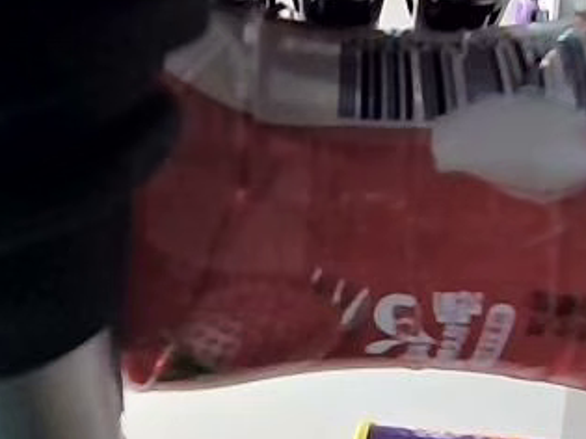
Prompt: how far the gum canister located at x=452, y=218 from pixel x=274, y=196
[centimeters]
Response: 2.7 centimeters.

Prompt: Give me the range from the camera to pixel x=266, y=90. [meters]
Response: 0.090 meters.

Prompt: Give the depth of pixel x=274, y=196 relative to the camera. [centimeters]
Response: 8.6 centimeters.

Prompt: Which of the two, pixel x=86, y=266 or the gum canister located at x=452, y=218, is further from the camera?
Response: The gum canister located at x=452, y=218.

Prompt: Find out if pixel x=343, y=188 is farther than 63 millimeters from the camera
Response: Yes.

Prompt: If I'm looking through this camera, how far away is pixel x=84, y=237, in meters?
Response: 0.062 meters.

